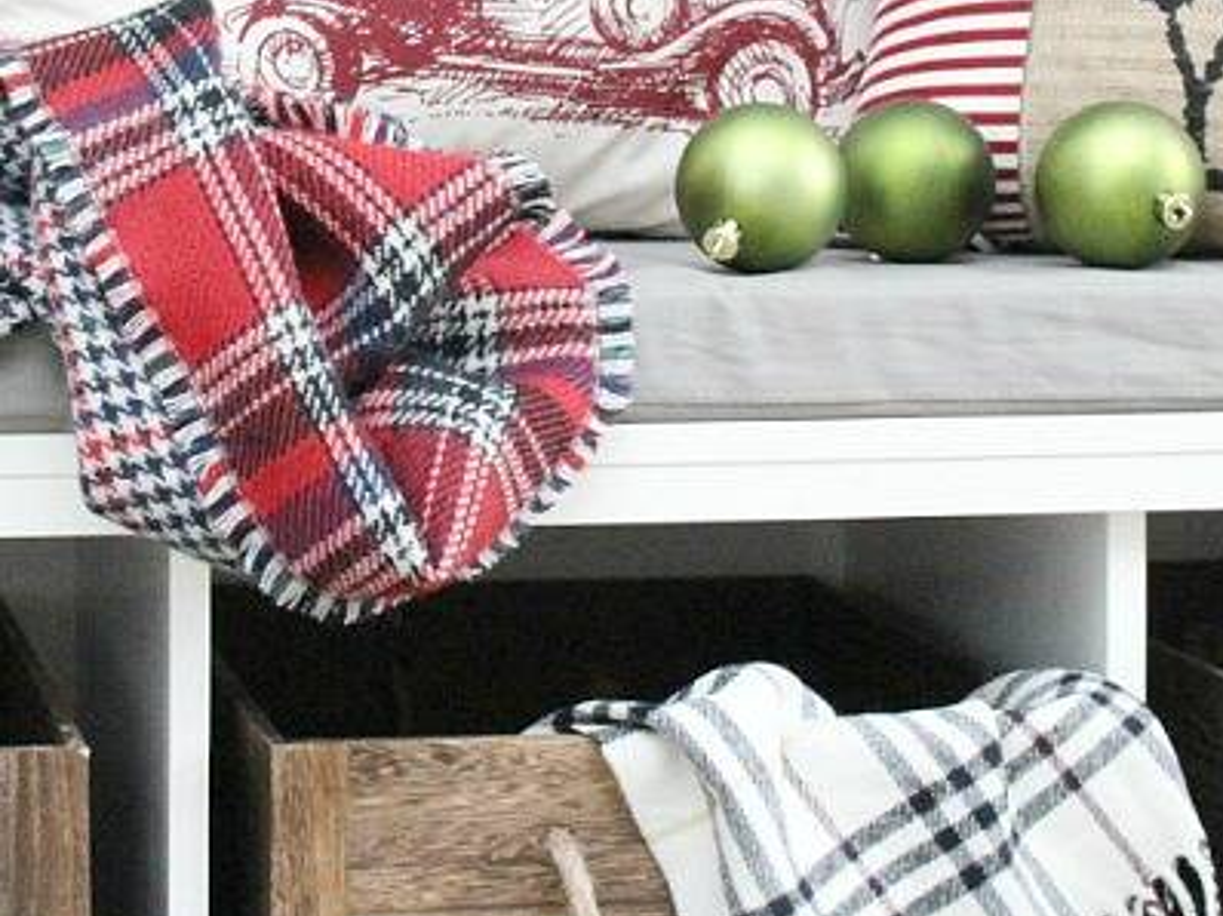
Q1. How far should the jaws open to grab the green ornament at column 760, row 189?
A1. 0.08 m.

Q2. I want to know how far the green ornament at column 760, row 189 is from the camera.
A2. 2.07 m.

